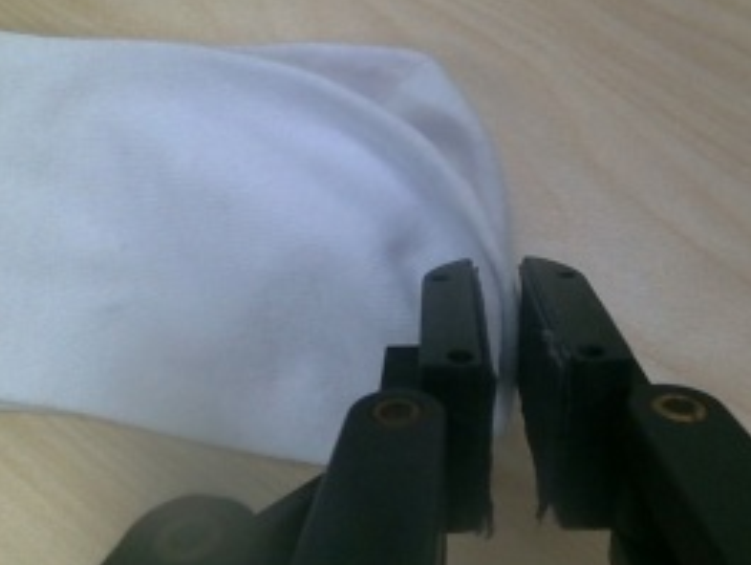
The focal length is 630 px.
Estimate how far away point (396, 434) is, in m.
0.065
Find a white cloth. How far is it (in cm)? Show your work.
Pixel: (150, 222)
Opposite edges: (159, 427), (184, 46)
Size in the image = sqrt((184 - 159)**2 + (427 - 46)**2) = 382 px
Real size ~ 8.2 cm
Distance = focal length * real size / size in the image = 630 * 8.2 / 382 = 13.5 cm
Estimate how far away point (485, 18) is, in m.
0.144
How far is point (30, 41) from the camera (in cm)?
14.5
